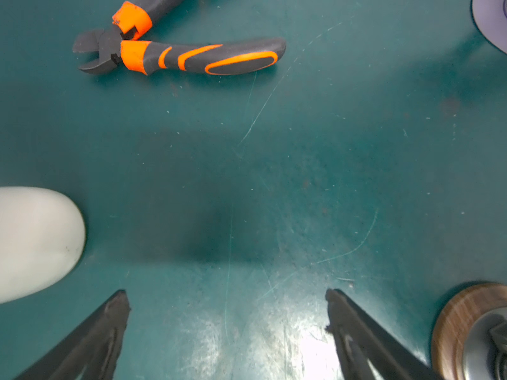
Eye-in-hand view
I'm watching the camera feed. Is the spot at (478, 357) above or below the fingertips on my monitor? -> below
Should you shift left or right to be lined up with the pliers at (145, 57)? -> left
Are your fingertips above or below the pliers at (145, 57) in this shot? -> below
